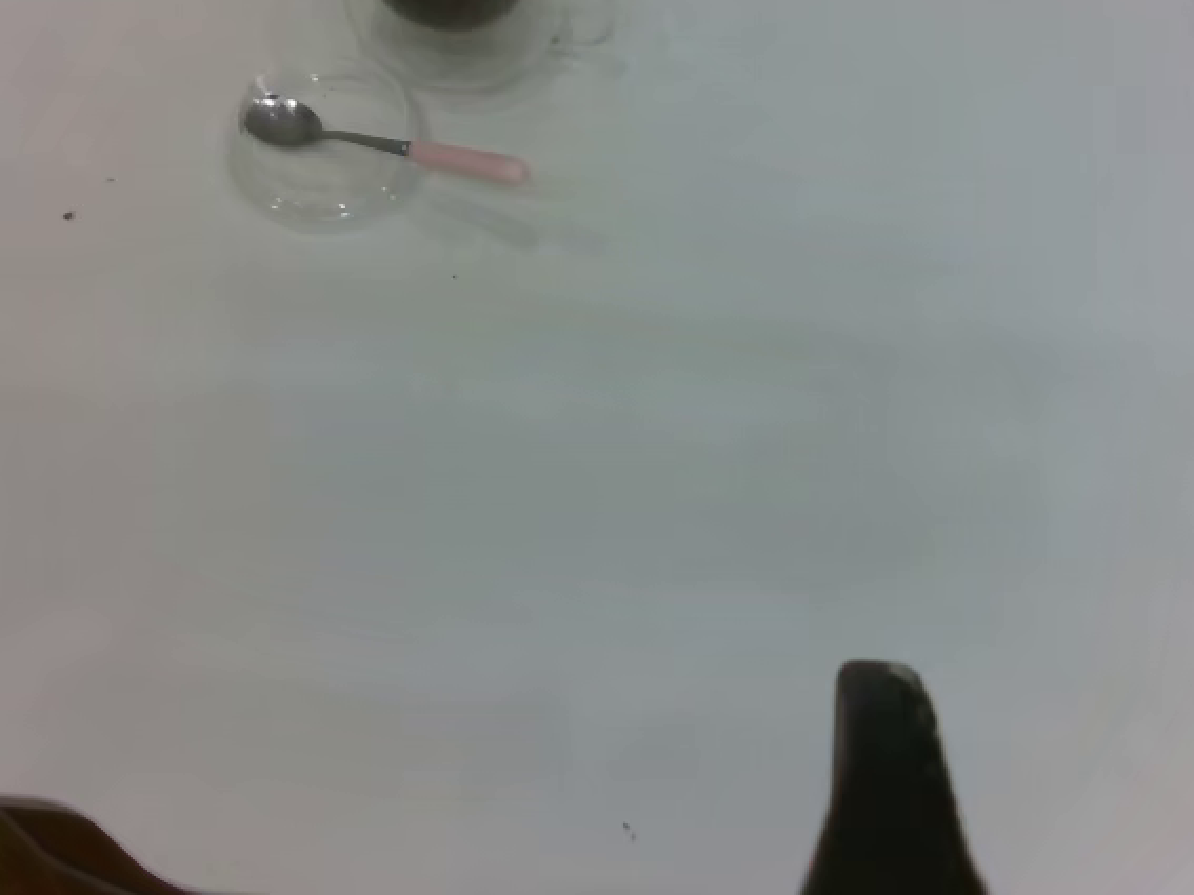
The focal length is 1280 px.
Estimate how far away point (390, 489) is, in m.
0.499
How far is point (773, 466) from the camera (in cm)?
51.2
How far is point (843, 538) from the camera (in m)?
0.499
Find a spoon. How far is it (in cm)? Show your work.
Location: (279, 121)
Opposite edges: (245, 111), (519, 184)
Size in the image = sqrt((519 - 245)^2 + (184 - 111)^2) = 284 px
Physical size ≈ 12.6 cm
Depth = focal length * physical size / size in the image = 1280 * 12.6 / 284 = 56.8 cm
